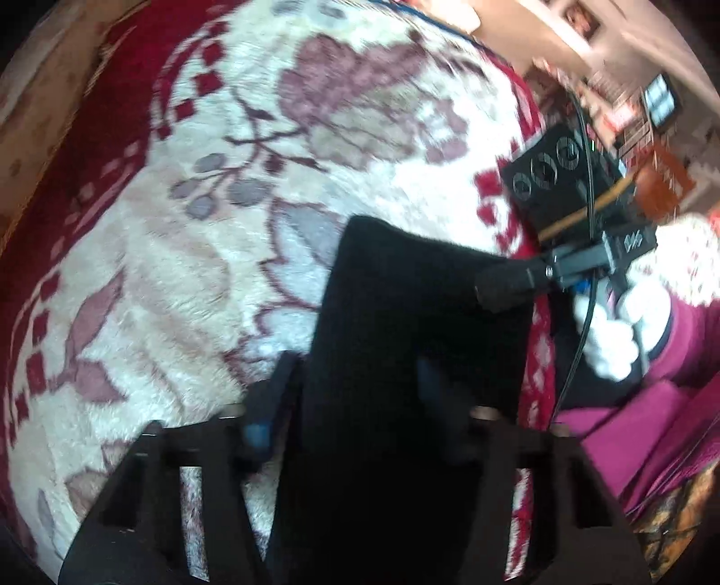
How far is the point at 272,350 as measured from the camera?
0.392ft

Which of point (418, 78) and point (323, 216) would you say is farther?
point (418, 78)

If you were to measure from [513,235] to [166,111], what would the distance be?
342 millimetres

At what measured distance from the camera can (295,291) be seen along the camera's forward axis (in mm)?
134

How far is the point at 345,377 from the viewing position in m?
0.11

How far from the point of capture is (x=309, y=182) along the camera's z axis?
0.18 m

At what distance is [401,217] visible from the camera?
0.615 ft

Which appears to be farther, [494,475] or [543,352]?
[543,352]

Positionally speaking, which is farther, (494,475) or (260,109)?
(260,109)

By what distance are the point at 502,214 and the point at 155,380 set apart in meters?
0.28

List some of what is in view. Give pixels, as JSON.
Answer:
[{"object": "magenta sleeve", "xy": [693, 333]}]

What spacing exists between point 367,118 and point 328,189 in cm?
8.0

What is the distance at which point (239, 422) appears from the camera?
7.3 cm

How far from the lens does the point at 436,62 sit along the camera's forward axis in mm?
177

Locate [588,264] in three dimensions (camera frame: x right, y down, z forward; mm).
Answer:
(108, -14, 94)

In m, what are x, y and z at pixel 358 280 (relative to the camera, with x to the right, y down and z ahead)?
(0.001, -0.006, 0.126)

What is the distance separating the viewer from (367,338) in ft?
0.38

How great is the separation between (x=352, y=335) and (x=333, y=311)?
0.045 feet
